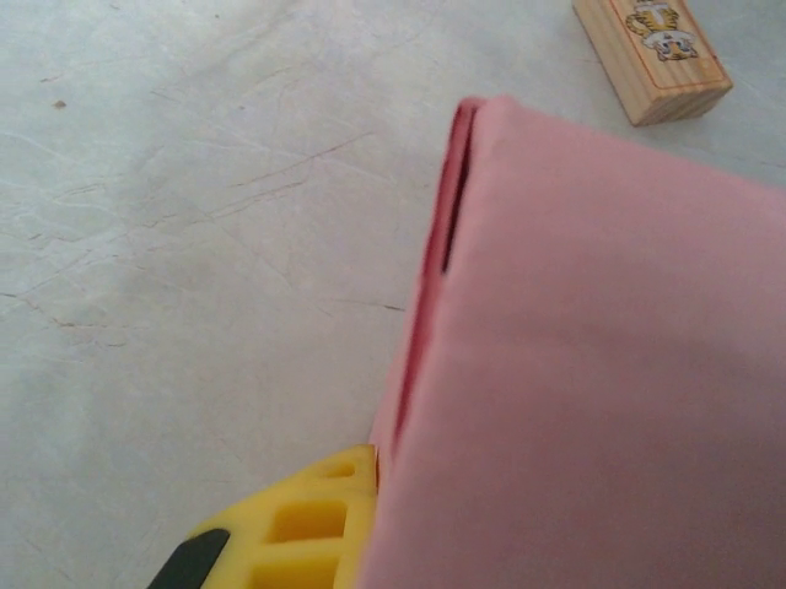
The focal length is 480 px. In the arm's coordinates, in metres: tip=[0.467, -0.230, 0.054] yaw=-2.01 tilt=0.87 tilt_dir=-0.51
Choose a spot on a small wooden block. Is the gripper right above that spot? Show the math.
Small wooden block: pixel (650, 54)
Where the gripper would land: (379, 484)
Error right in the picture ~ 0.087 m
Error up in the picture ~ 0.132 m
Picture right, in the arm's axes = (cos(yaw), sin(yaw)) = (cos(-2.01), sin(-2.01)) = (-0.425, -0.905)
Picture up, in the arm's axes = (-sin(yaw), cos(yaw)) = (0.905, -0.425)
Move = error right * picture right + error up * picture up = 0.087 * (-0.425, -0.905) + 0.132 * (0.905, -0.425) = (0.082, -0.135) m
New position = tip + move = (0.467, -0.230) + (0.082, -0.135) = (0.549, -0.365) m
Distance to move = sqrt(0.082**2 + (-0.135)**2) = 0.158 m
Lined up (within 0.02 m)? 0.158 >= 0.02, so no
